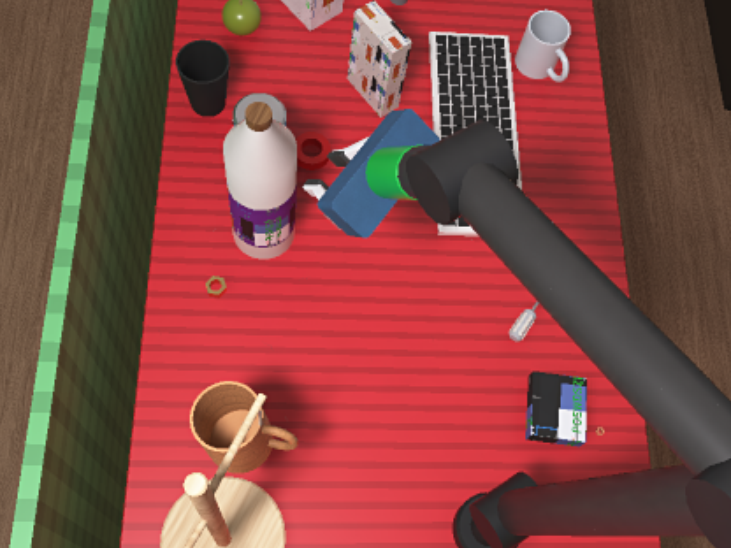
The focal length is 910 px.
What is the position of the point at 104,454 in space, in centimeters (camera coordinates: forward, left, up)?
(126.8, 35.6, -24.5)

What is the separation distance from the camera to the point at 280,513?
115.0 centimetres

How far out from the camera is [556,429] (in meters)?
1.20

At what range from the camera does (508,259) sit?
0.69 metres

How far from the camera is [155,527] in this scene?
114.4cm

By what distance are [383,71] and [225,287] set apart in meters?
0.38

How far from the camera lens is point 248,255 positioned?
4.245ft

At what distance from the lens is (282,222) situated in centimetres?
120.4

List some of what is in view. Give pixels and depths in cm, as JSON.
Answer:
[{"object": "mug", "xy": [538, 53], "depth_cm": 139.4}, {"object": "box", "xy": [556, 408], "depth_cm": 121.4}]

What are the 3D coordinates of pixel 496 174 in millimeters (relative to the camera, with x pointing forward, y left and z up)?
(722, -105, 80)

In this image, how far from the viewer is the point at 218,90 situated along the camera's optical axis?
51.57 inches

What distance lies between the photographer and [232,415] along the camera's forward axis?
3.601 feet
